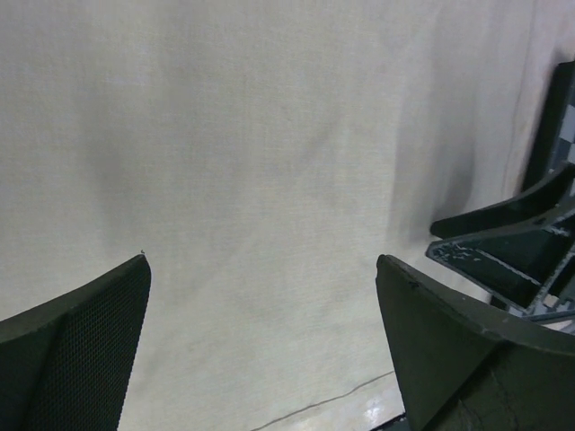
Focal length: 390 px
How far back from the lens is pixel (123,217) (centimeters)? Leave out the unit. 20.6
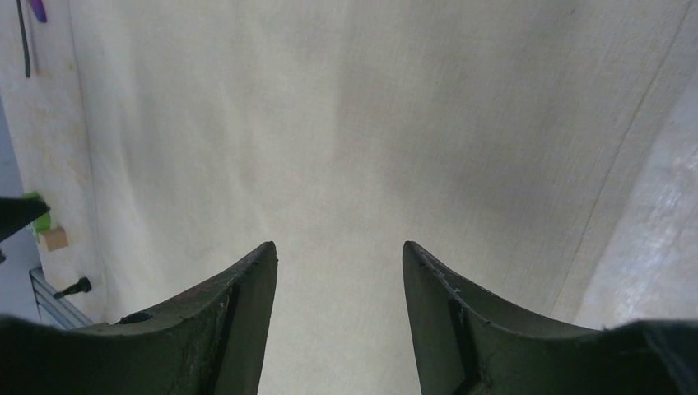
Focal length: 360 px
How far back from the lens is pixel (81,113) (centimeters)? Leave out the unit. 40.2
